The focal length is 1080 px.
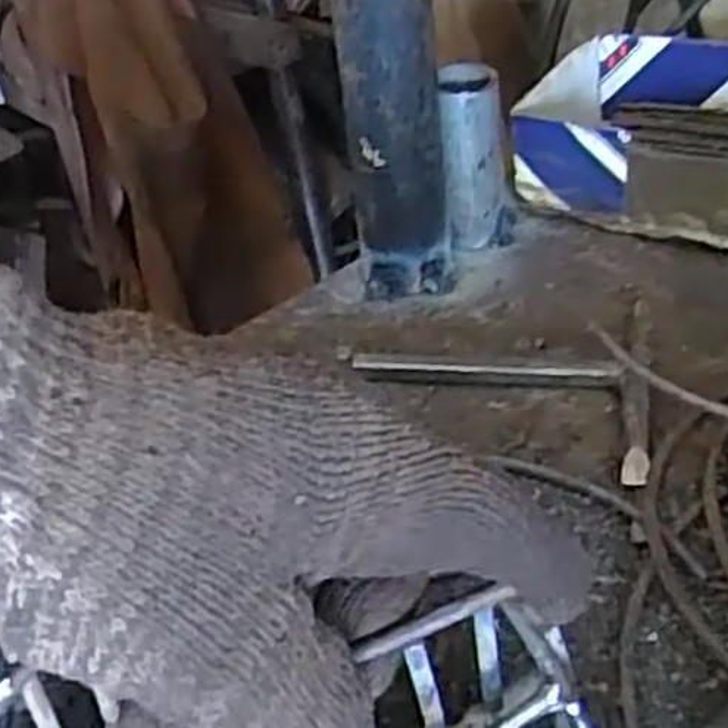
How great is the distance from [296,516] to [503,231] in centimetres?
42.2

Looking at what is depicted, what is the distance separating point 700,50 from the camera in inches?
26.16

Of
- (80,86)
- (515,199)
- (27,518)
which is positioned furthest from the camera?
(80,86)

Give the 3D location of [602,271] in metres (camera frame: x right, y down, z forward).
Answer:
(0.130, -0.051, 0.588)

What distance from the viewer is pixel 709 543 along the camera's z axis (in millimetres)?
435

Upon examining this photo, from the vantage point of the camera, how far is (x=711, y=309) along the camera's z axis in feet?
1.80

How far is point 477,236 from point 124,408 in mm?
425

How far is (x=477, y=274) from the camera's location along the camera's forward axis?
1.966ft

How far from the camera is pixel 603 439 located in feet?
1.61

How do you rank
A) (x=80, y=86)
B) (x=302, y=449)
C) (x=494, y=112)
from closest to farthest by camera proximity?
(x=302, y=449) → (x=494, y=112) → (x=80, y=86)

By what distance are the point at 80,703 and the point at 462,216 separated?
360 millimetres

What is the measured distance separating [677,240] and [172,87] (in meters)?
0.56

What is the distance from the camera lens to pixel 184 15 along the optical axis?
0.99m

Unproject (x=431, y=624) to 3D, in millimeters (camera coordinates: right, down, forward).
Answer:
(16, 63, 272)

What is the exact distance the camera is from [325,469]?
22.7cm

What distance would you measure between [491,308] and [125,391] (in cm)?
37.8

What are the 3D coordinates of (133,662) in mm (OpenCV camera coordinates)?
(-44, 56, 213)

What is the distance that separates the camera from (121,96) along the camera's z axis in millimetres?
976

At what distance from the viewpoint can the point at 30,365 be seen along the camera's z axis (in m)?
0.21

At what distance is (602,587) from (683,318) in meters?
0.18

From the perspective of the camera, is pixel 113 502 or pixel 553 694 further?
pixel 553 694

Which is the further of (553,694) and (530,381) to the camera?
(530,381)

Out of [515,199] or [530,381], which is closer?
[530,381]
